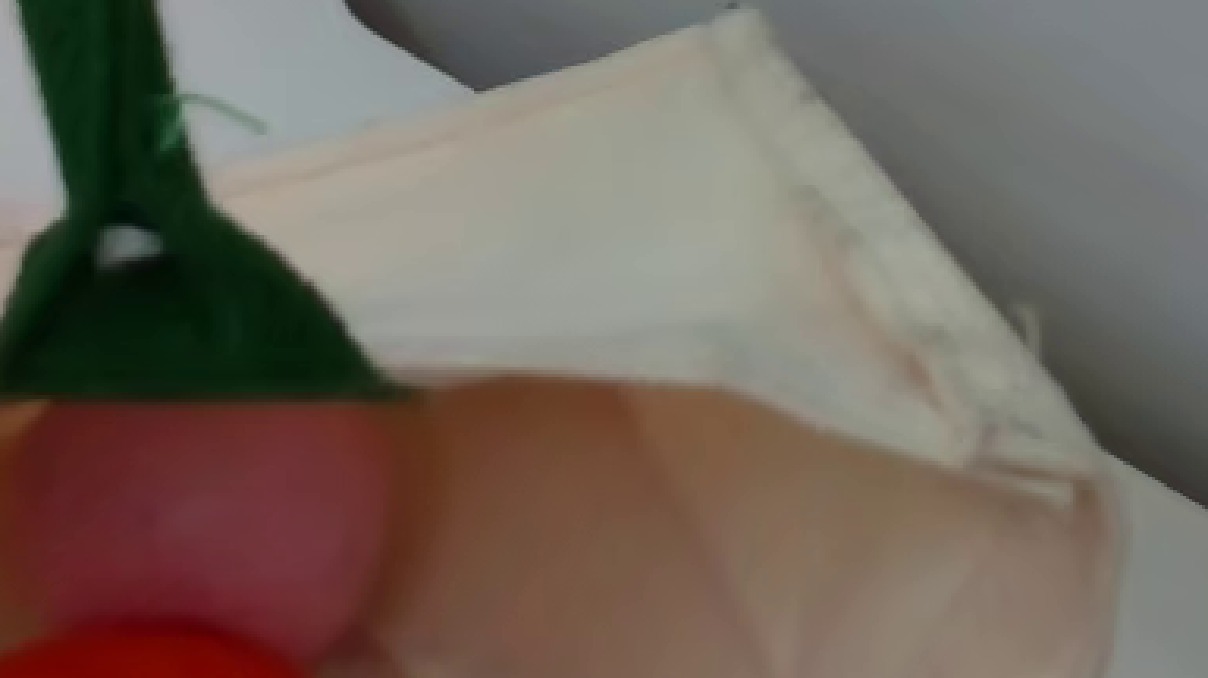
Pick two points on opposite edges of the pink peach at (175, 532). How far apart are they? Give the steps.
Physical size ≈ 6.6 cm
Opposite edges: (17, 532), (387, 532)
Size in pixels = 387 − 17 = 370 px
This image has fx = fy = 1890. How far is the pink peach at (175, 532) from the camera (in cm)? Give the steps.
Distance from the camera = focal length × physical size ÷ size in pixels = 1890 × 6.6 ÷ 370 = 33.7 cm
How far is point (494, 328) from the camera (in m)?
0.383
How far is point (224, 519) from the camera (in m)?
0.339
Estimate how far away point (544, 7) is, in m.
0.482
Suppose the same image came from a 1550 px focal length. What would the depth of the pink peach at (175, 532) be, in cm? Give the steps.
Distance from the camera = focal length × physical size ÷ size in pixels = 1550 × 6.6 ÷ 370 = 27.6 cm
